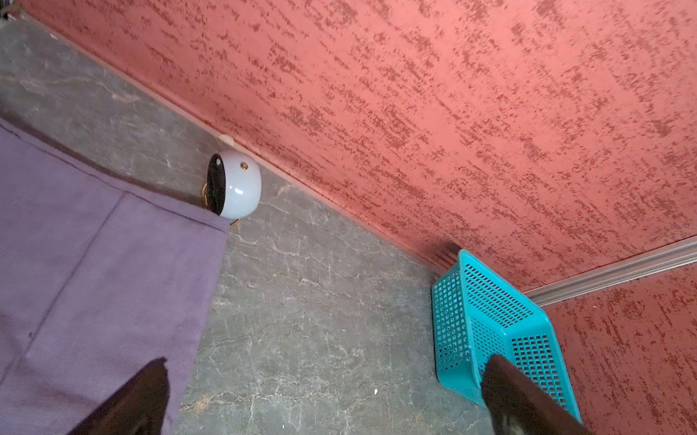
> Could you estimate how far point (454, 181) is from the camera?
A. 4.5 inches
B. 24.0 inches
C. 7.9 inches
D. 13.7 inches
B
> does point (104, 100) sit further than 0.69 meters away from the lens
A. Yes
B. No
B
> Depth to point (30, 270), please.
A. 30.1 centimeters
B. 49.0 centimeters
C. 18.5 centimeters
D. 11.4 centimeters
A
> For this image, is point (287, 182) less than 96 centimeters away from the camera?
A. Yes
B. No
A
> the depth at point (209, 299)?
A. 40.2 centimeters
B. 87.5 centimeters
A
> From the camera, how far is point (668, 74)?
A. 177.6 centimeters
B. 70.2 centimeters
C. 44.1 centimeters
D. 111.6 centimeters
C
